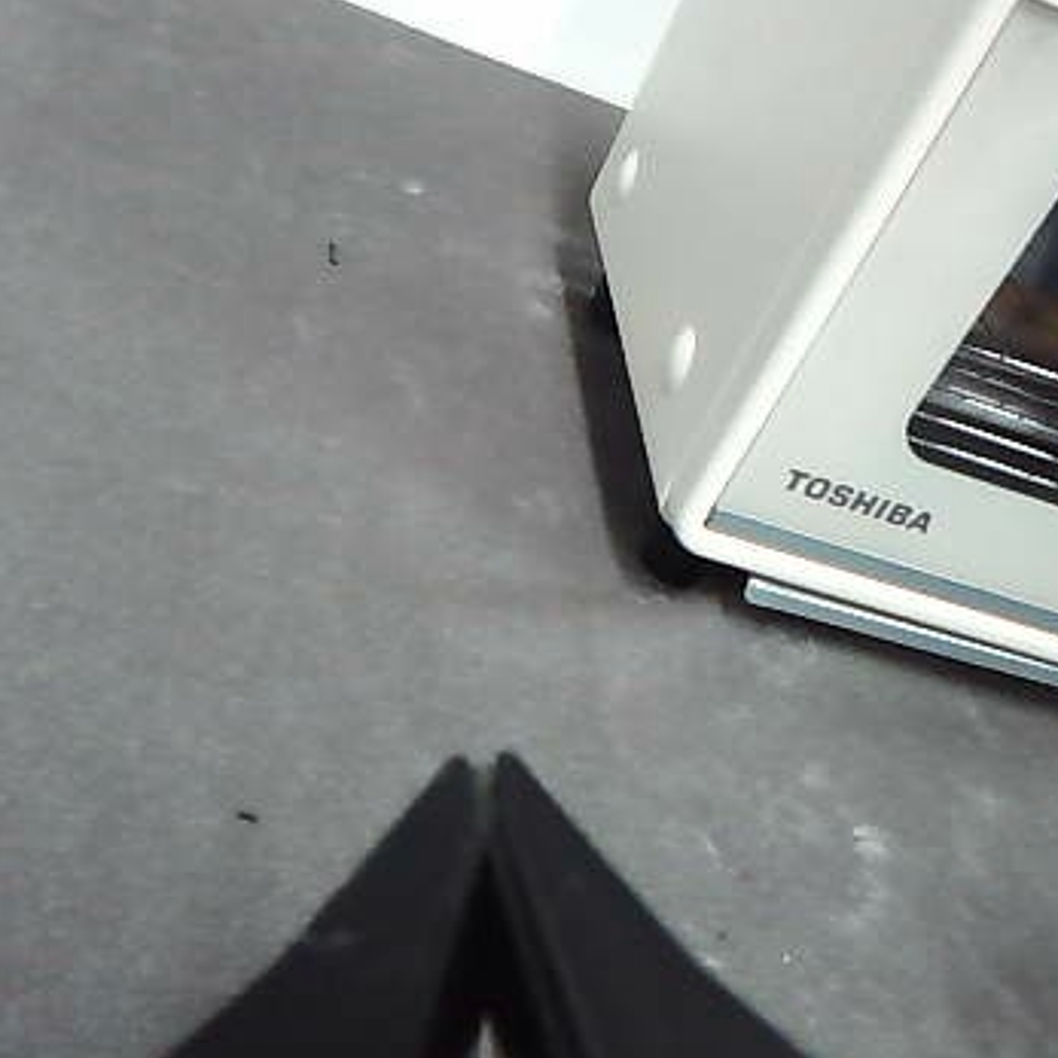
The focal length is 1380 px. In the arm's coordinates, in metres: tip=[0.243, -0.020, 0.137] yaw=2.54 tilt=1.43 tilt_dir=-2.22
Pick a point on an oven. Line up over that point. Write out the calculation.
Oven: at (1044, 245)
Where the gripper would land: below the picture
Offset right in the picture ≈ 0.122 m
Offset up in the picture ≈ 0.200 m
Picture right, in the arm's axes = (cos(yaw), sin(yaw)) = (cos(2.54), sin(2.54)) = (-0.824, 0.566)
Picture up, in the arm's axes = (-sin(yaw), cos(yaw)) = (-0.566, -0.824)
Move = offset right × picture right + offset up × picture up = 0.122 × (-0.824, 0.566) + 0.200 × (-0.566, -0.824) = (-0.214, -0.096) m
Goal = tip + move = (0.243, -0.020) + (-0.214, -0.096) = (0.029, -0.116) m
Distance to move = √((-0.214)² + (-0.096)²) = 0.235 m
Lined up before the move (within 0.02 m)? 0.235 ≥ 0.02, so no
